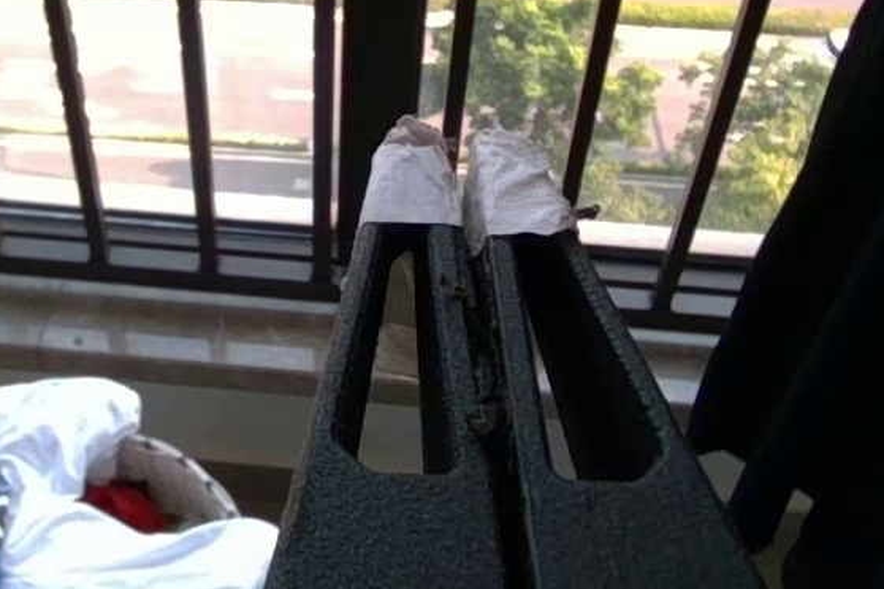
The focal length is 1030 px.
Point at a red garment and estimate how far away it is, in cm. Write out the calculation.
Pixel: (129, 502)
Opposite edges: (100, 485), (168, 522)
Apparent size = √((168 - 100)² + (522 - 485)²) = 77 px
True size ≈ 7.3 cm
Distance from the camera = focal length × true size / apparent size = 1030 × 7.3 / 77 = 97.6 cm
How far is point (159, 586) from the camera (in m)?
0.816
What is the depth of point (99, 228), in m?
1.205
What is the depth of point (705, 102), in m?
1.023
